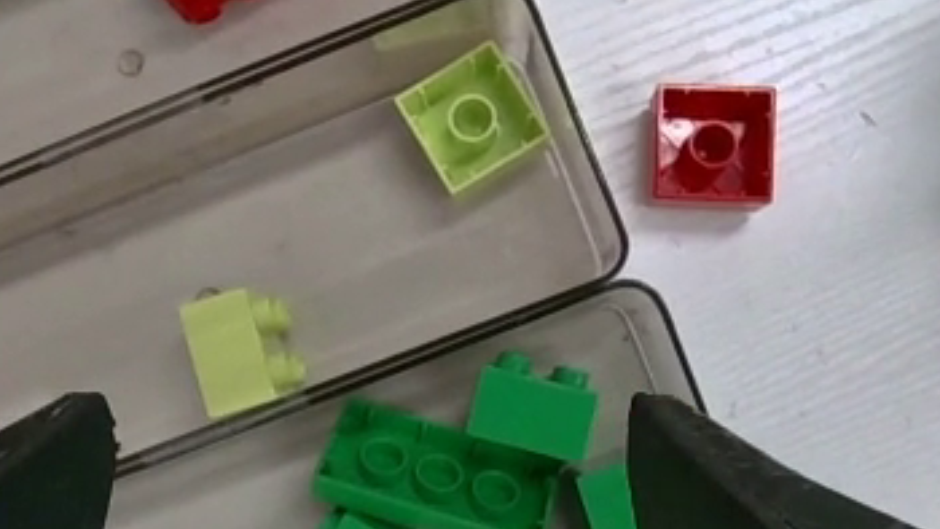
[request] Gripper fixed: must the red square brick at (713,143) move left to align with it?
[reply] Yes
[request] The organizer box at (570,154): which way does the red square brick at (713,143) have to move to get there, right or left?
[reply] Left
[request] Going by the photo, to move the red square brick at (713,143) to where the dark green bricks is, would you go right or left?
[reply] Left
[request] Picture-wise, does getting the dark green bricks to the organizer box at (570,154) require moving it down or up?
[reply] Up
[request] The dark green bricks remains still. In the picture, must the red square brick at (713,143) travel down or up to get to it?
[reply] Down
